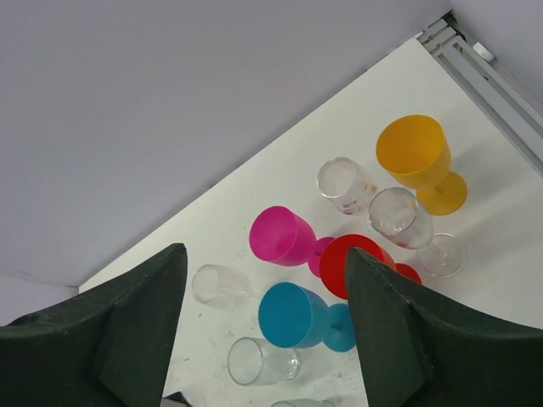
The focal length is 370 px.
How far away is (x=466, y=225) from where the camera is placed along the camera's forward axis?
1.762ft

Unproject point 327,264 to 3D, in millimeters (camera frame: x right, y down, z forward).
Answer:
(70, 77, 464)

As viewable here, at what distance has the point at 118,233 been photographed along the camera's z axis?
3.143 ft

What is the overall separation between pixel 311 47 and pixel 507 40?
0.313 m

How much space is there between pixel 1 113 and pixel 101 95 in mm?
163

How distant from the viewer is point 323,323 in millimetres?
471

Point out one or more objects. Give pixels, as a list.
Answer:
- clear tumbler (258, 360)

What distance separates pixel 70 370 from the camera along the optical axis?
0.062 metres

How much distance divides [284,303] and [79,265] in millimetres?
771

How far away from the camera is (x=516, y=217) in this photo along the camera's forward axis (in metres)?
0.503

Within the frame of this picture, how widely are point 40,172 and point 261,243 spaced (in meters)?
0.497

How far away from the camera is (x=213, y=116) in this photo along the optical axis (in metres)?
0.743

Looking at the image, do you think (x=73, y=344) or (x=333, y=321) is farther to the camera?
(x=333, y=321)

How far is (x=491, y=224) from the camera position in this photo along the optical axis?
0.518 m

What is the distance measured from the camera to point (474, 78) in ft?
2.022

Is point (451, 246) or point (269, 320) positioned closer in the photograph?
point (269, 320)

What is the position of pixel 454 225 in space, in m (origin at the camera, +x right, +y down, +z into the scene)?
(0.273, 0.032, 0.547)

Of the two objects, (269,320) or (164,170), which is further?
(164,170)
